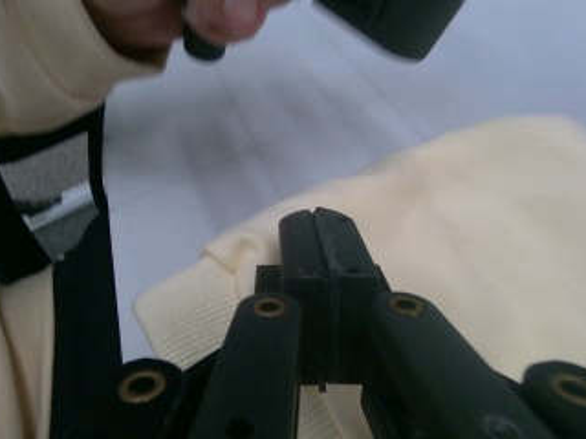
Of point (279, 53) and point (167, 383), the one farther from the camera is point (279, 53).
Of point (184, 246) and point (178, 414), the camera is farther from point (184, 246).
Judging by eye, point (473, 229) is 167 mm from the camera.
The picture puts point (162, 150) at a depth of 286 mm.
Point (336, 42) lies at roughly 320 mm from the camera.
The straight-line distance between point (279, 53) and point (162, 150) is 128 mm.
